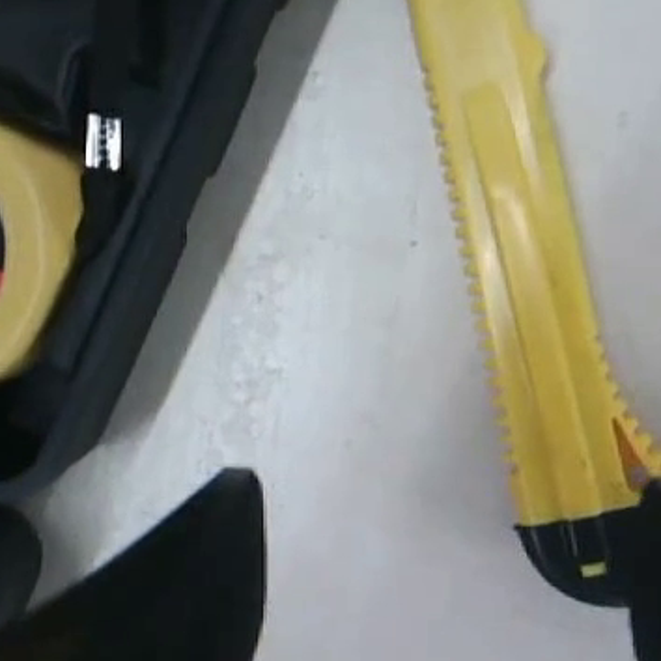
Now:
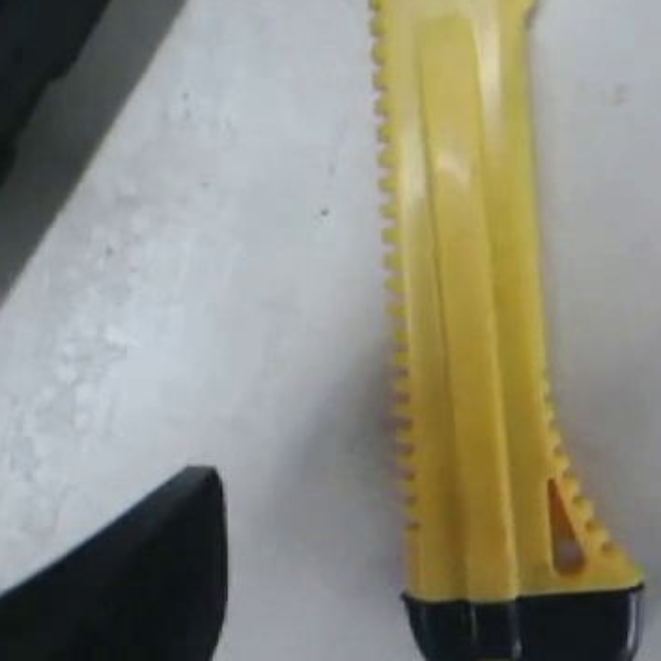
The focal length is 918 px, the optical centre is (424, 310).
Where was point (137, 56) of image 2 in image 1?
[263, 153]
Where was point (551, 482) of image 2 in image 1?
[615, 420]
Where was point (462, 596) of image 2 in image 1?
[560, 517]
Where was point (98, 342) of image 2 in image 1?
[260, 369]
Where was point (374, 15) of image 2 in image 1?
[430, 94]
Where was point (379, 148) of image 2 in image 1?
[448, 188]
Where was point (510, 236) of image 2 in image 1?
[554, 237]
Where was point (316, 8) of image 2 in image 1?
[387, 96]
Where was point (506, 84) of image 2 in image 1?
[534, 127]
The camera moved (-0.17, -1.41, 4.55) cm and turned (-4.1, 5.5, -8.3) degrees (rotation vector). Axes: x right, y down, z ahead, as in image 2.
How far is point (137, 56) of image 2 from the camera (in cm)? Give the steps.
Same point in image 1: (263, 153)
Lens distortion: small
Without the rotation = (263, 153) rotated by (4.1, -5.5, 8.3) degrees = (198, 51)
Disparity in x = 198 - 137 = 61 px
Pixels from centre = 198 - 424 = -226 px
Depth = (focal length × move right - pixels from centre × move ahead) / disparity = (918 × (-0.17) - (-226) × 4.55) / 61 = (-156.06 - (-1028.3)) / 61 = 872.24 / 61 = 14.3 cm
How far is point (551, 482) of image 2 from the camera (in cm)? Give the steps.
Same point in image 1: (615, 420)
Lens distortion: small
Without the rotation = (615, 420) rotated by (4.1, -5.5, 8.3) degrees = (511, 372)
Disparity in y = 372 - 482 = -110 px
Pixels from centre = 372 - 310 = 62 px
Depth = (focal length × move down - pixels from centre × move ahead) / disparity = (918 × (-1.41) - 62 × 4.55) / (-110) = (-1294.38 - 282.1) / (-110) = -1576.48 / (-110) = 14.3 cm
